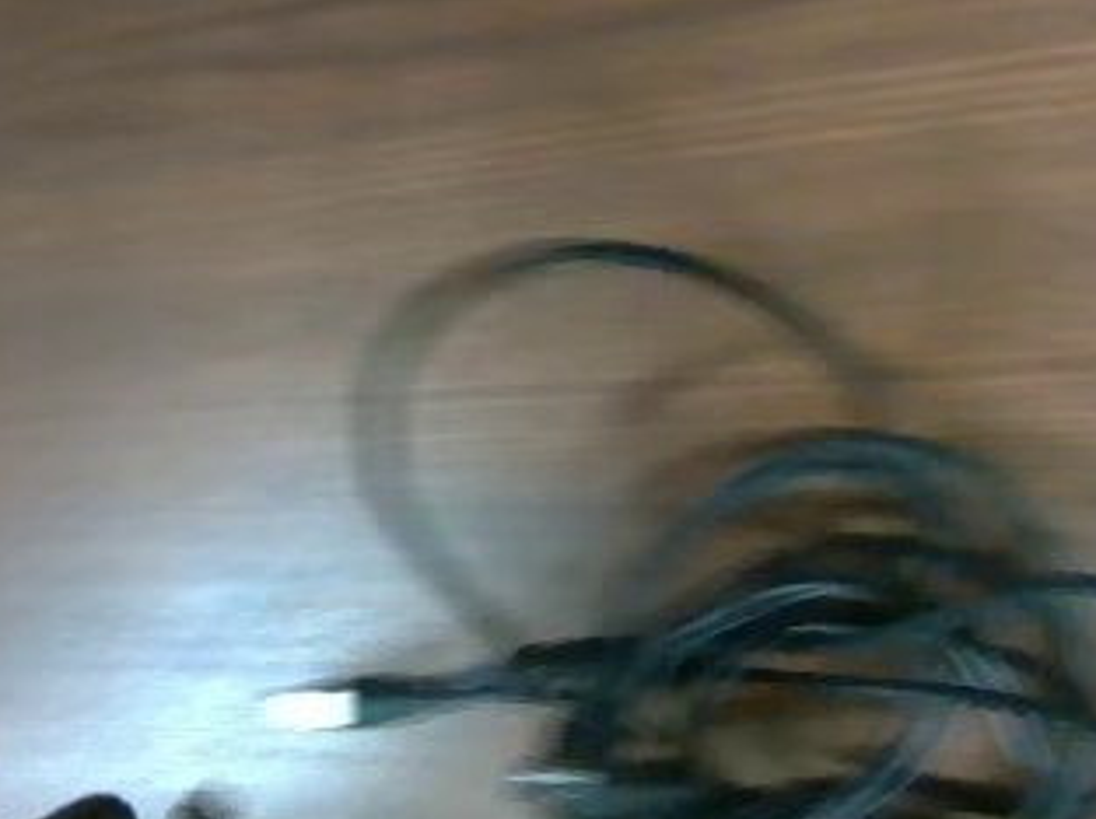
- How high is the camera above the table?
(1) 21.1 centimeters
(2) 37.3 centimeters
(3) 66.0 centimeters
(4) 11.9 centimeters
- 1
